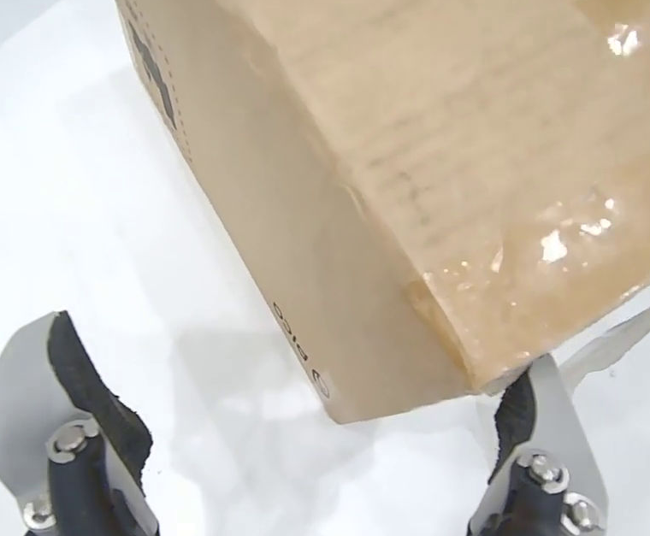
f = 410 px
Can you measure point (375,504) to point (64,34)?
A) 40 cm
B) 28 cm
Answer: A
How far is point (64,34) from where the picture was taken?
A) 31 cm
B) 52 cm
Answer: A
Checking: how far is point (375,504) from my camera right now?
A) 23 cm
B) 15 cm
C) 35 cm
D) 53 cm
Answer: A
Depth to point (351,493), please.
A) 23 cm
B) 5 cm
C) 8 cm
D) 14 cm
Answer: A
Could you estimate how far point (376,502) is from the camera?
A) 23 cm
B) 43 cm
Answer: A
